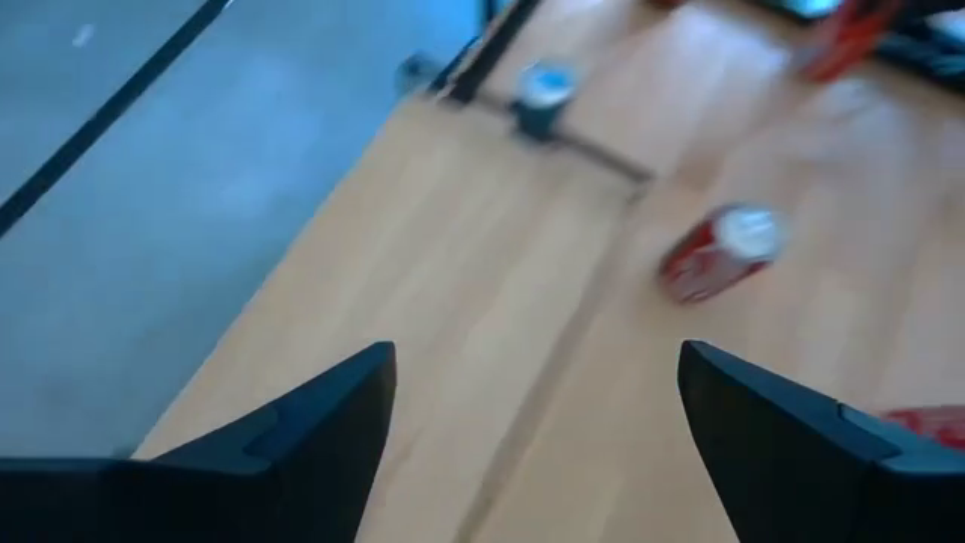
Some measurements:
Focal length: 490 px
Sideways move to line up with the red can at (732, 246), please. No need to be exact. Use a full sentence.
Seen from the wrist camera, the red can at (732, 246) is offset from the fingertips by 7 inches right.

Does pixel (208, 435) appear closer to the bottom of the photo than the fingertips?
Yes.

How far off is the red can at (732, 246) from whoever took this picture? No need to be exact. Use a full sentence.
The distance between the lens and the red can at (732, 246) is 15 inches.

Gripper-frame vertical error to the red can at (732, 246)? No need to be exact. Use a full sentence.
In the end effector's frame, the vertical correction needed to align with the red can at (732, 246) is 2 inches down.

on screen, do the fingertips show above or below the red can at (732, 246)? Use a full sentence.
In the 2D image, the fingertips are below the red can at (732, 246).

